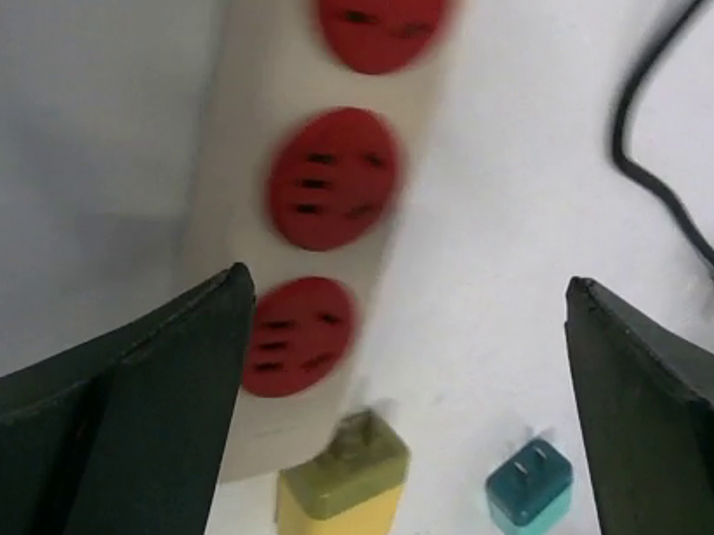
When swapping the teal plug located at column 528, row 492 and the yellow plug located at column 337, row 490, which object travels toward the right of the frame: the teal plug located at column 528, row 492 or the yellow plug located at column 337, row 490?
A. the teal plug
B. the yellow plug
B
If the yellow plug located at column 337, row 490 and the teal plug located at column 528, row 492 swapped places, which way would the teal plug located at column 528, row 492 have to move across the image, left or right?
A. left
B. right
A
